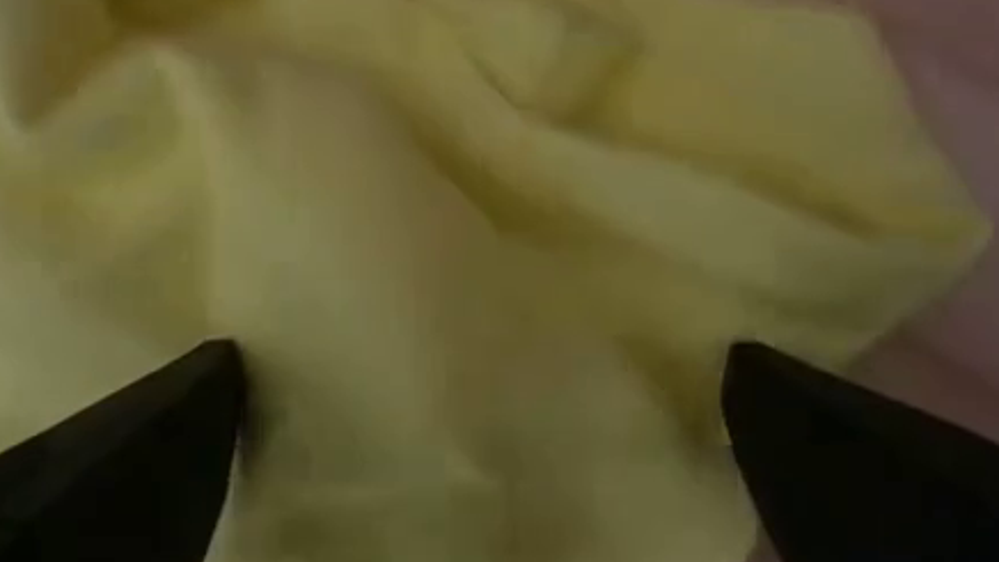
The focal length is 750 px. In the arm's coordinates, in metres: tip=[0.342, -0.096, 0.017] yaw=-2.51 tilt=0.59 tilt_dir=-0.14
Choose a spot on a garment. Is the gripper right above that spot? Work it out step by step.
Garment: pixel (166, 83)
Spot straight below the gripper: (489, 364)
Error right in the picture ≈ -0.051 m
Error up in the picture ≈ 0.045 m
Picture right, in the arm's axes = (cos(yaw), sin(yaw)) = (cos(-2.51), sin(-2.51)) = (-0.807, -0.590)
Picture up, in the arm's axes = (-sin(yaw), cos(yaw)) = (0.590, -0.807)
Move = error right × picture right + error up × picture up = -0.051 × (-0.807, -0.590) + 0.045 × (0.590, -0.807) = (0.068, -0.006) m
Goal = tip + move = (0.342, -0.096) + (0.068, -0.006) = (0.410, -0.102) m
Distance to move = √(0.068² + (-0.006)²) = 0.068 m
Lined up (within 0.02 m)? 0.068 ≥ 0.02, so no
